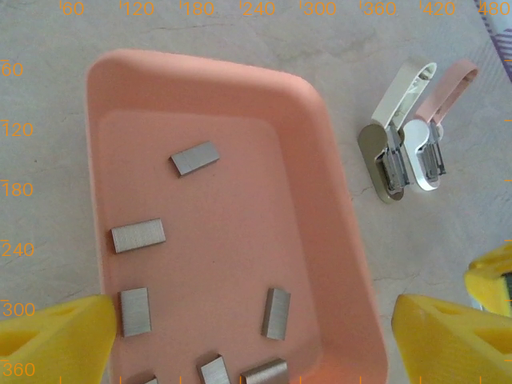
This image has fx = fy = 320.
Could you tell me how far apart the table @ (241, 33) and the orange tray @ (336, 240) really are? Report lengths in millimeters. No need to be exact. A straight line from the table @ (241, 33) to the orange tray @ (336, 240) would be 166 millimetres long.
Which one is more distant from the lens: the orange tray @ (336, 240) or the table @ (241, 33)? Given the orange tray @ (336, 240) and the table @ (241, 33), the farther one from the lens is the table.
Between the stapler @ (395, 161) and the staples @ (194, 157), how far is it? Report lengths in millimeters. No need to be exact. Taking depth into account, the staples @ (194, 157) and the stapler @ (395, 161) are 167 millimetres apart.
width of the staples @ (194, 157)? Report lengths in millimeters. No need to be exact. In reality, the staples @ (194, 157) is 13 millimetres wide.
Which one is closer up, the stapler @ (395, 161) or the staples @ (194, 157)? For the stapler @ (395, 161) versus the staples @ (194, 157), closer to the camera is the staples.
